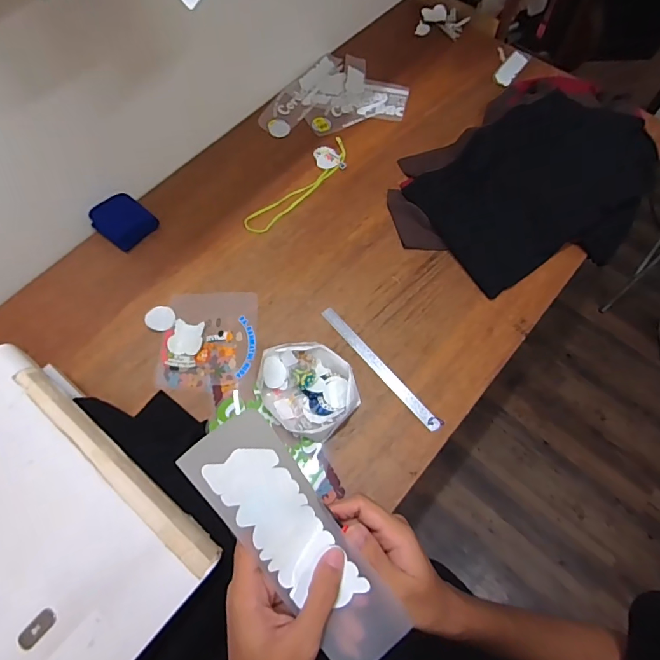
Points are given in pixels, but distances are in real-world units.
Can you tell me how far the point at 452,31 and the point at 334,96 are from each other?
44.9 centimetres

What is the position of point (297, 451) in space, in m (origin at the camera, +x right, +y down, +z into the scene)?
(-0.061, 0.230, 0.773)

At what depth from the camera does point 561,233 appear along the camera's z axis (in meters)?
0.979

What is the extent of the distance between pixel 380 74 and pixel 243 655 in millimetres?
1389

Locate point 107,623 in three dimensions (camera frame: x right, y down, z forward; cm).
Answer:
(-28.8, 38.2, 52.2)

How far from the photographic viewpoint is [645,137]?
42.04 inches

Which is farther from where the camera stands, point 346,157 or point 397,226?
point 346,157

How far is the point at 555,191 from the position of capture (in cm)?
98.2

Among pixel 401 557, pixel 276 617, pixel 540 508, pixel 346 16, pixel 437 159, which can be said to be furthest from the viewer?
pixel 540 508

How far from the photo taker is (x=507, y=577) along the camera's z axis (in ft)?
4.455

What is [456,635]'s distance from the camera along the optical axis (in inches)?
12.75

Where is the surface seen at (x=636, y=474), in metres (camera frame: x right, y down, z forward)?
(1.135, 0.541, 1.519)

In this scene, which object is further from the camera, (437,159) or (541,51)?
(541,51)

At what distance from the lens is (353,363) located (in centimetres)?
85.6

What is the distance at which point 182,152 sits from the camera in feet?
3.664

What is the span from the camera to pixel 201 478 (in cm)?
26.4

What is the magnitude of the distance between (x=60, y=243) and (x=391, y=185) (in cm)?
79.8

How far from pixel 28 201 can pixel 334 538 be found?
3.256 feet

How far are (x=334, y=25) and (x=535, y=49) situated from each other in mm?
1411

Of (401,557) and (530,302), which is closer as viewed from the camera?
(401,557)

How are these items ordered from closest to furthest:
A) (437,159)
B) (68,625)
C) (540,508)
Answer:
(68,625) → (437,159) → (540,508)

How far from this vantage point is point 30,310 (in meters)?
0.907

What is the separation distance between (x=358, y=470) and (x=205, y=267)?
555 mm
